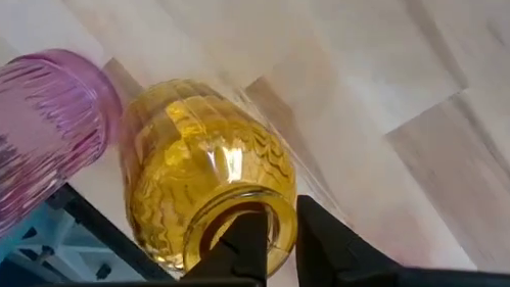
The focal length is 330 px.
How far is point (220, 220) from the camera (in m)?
0.098
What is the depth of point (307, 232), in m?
0.084
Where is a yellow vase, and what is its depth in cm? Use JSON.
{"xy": [204, 192], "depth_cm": 10.0}
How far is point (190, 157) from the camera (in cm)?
10.4
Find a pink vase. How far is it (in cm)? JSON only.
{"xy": [1, 146], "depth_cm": 12.3}
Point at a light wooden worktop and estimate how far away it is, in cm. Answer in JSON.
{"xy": [383, 63], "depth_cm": 15.5}
